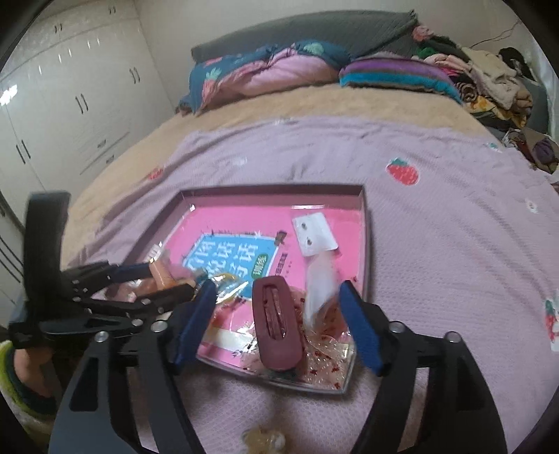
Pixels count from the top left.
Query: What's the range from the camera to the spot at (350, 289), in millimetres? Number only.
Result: 107
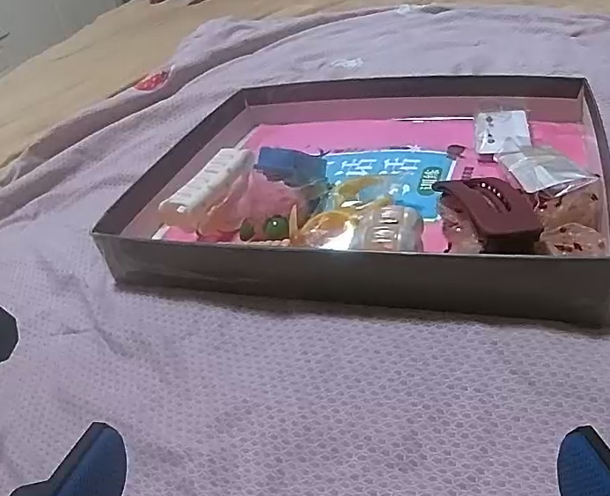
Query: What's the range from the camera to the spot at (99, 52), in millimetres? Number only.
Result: 1126
